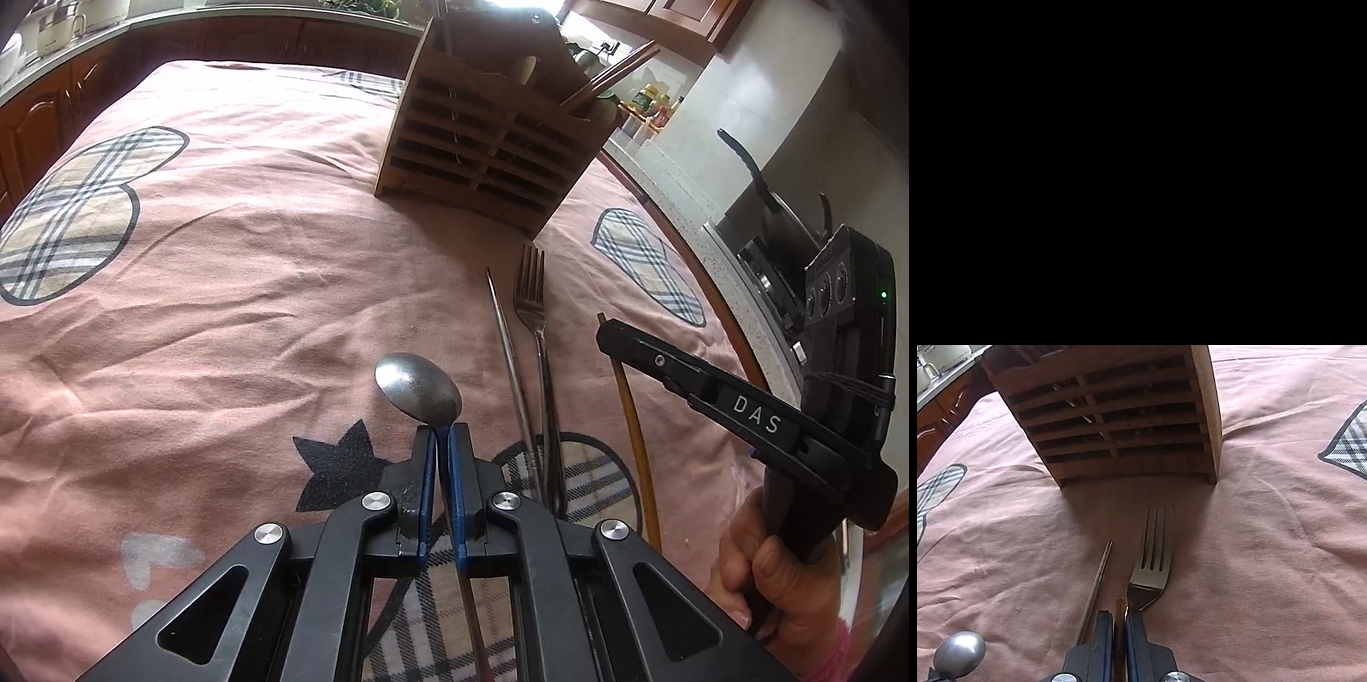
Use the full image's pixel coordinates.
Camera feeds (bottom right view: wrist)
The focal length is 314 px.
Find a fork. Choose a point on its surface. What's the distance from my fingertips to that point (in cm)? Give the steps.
Where the fingertips would meet: pixel (1117, 624), depth: about 12.9 cm
Fork: pixel (1152, 562), depth: about 18.4 cm
Ahead = object depth - fingertip depth = 18.4 - 12.9 = 5.5 cm
Right of the fingertips: about 2.1 cm
Down from the fingertips: about -2.3 cm
Straight-line distance = sqrt(ahead^2 + right^2 + down^2) = sqrt(5.5^2 + 2.1^2 + (-2.3)^2) = 6.3 cm
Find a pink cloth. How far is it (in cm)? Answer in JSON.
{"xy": [1312, 597], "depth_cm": 13.3}
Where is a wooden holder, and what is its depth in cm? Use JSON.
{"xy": [1119, 415], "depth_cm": 19.5}
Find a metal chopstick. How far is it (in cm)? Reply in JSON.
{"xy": [1096, 587], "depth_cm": 18.5}
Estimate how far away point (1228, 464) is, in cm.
21.9
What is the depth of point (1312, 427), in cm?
21.2
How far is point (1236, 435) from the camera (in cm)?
23.6
